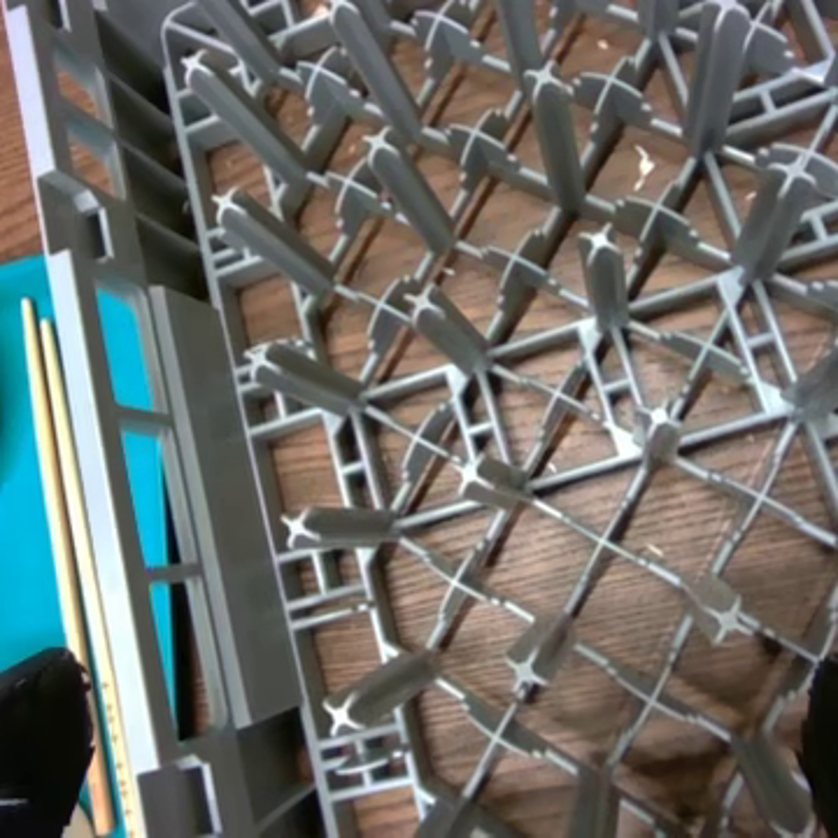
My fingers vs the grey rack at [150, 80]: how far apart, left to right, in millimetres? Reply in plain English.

For the fingers to line up with the grey rack at [150, 80], the hand should shift 134 millimetres left.

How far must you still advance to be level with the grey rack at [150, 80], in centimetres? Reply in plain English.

The axial distance from the jaws to the grey rack at [150, 80] is 29.5 centimetres.

